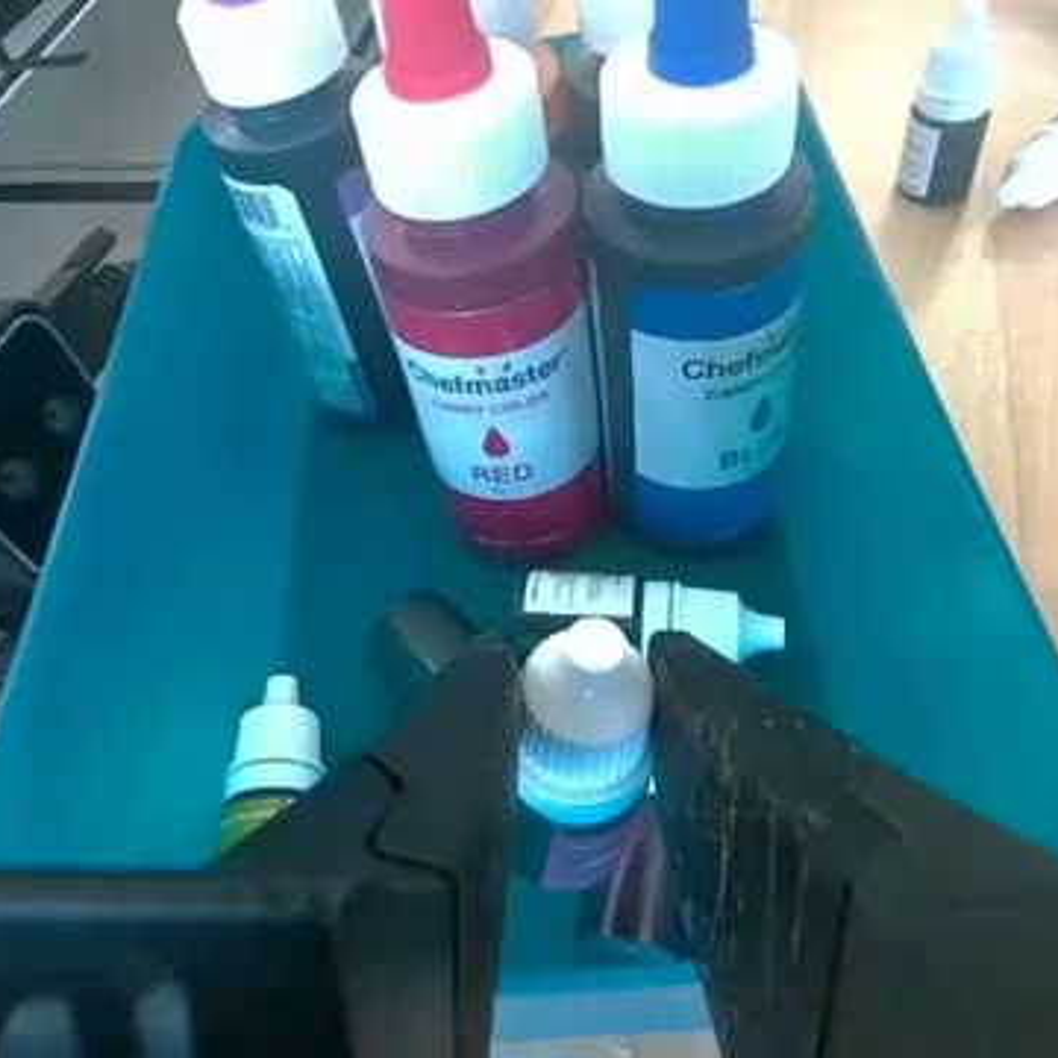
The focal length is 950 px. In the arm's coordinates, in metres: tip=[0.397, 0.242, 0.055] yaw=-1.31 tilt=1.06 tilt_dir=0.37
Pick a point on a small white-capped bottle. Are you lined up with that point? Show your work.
Small white-capped bottle: pixel (583, 730)
Spot straight below the gripper: (589, 684)
Offset right in the image ≈ 0.000 m
Offset up in the image ≈ -0.008 m
Image right, in the arm's axes = (cos(yaw), sin(yaw)) = (cos(-1.31), sin(-1.31)) = (0.258, -0.966)
Image up, in the arm's axes = (-sin(yaw), cos(yaw)) = (0.966, 0.258)
Move = offset right · image right + offset up · image up = 0.000 · (0.258, -0.966) + (-0.008) · (0.966, 0.258) = (-0.008, -0.002) m
New position = tip + move = (0.397, 0.242) + (-0.008, -0.002) = (0.389, 0.240) m
Length of the move = √((-0.008)² + (-0.002)²) = 0.008 m
Lined up (within 0.02 m)? 0.008 < 0.02, so yes
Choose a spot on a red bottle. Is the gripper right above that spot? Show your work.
Red bottle: pixel (483, 292)
Spot straight below the gripper: (589, 684)
Offset right in the image ≈ -0.011 m
Offset up in the image ≈ 0.063 m
Image right, in the arm's axes = (cos(yaw), sin(yaw)) = (cos(-1.31), sin(-1.31)) = (0.258, -0.966)
Image up, in the arm's axes = (-sin(yaw), cos(yaw)) = (0.966, 0.258)
Move = offset right · image right + offset up · image up = -0.011 · (0.258, -0.966) + 0.063 · (0.966, 0.258) = (0.058, 0.027) m
New position = tip + move = (0.397, 0.242) + (0.058, 0.027) = (0.455, 0.269) m
Length of the move = √(0.058² + 0.027²) = 0.064 m
Lined up (within 0.02 m)? 0.064 ≥ 0.02, so no
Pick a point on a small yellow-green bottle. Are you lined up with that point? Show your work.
Small yellow-green bottle: pixel (274, 742)
Spot straight below the gripper: (589, 684)
Offset right in the image ≈ -0.059 m
Offset up in the image ≈ 0.021 m, after correcting for the viewing angle (in raw pixels, the point is below the landing spot)
Image right, in the arm's axes = (cos(yaw), sin(yaw)) = (cos(-1.31), sin(-1.31)) = (0.258, -0.966)
Image up, in the arm's axes = (-sin(yaw), cos(yaw)) = (0.966, 0.258)
Move = offset right · image right + offset up · image up = -0.059 · (0.258, -0.966) + 0.021 · (0.966, 0.258) = (0.005, 0.062) m
New position = tip + move = (0.397, 0.242) + (0.005, 0.062) = (0.402, 0.304) m
Length of the move = √(0.005² + 0.062²) = 0.062 m
Lined up (within 0.02 m)? 0.062 ≥ 0.02, so no
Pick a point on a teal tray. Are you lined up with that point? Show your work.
Teal tray: pixel (915, 559)
Spot straight below the gripper: (589, 684)
Offset right in the image ≈ 0.047 m
Offset up in the image ≈ 0.028 m
Image right, in the arm's axes = (cos(yaw), sin(yaw)) = (cos(-1.31), sin(-1.31)) = (0.258, -0.966)
Image up, in the arm's axes = (-sin(yaw), cos(yaw)) = (0.966, 0.258)
Move = offset right · image right + offset up · image up = 0.047 · (0.258, -0.966) + 0.028 · (0.966, 0.258) = (0.039, -0.038) m
New position = tip + move = (0.397, 0.242) + (0.039, -0.038) = (0.436, 0.204) m
Length of the move = √(0.039² + (-0.038)²) = 0.054 m
Lined up (within 0.02 m)? 0.054 ≥ 0.02, so no
